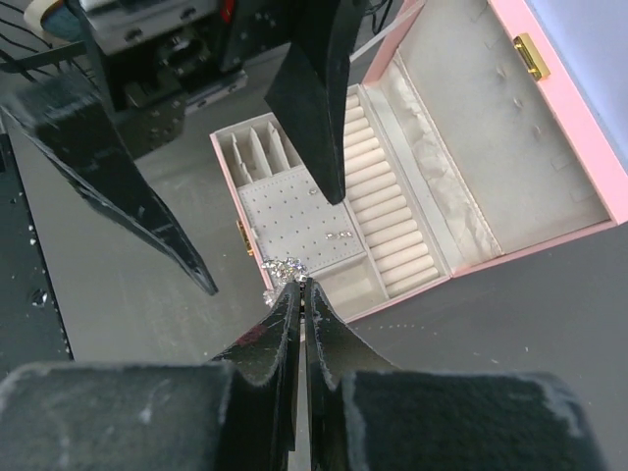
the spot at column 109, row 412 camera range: 3 cm
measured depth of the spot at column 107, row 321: 43 cm
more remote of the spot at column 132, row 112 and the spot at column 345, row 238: the spot at column 345, row 238
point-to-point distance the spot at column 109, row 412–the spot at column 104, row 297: 46 cm
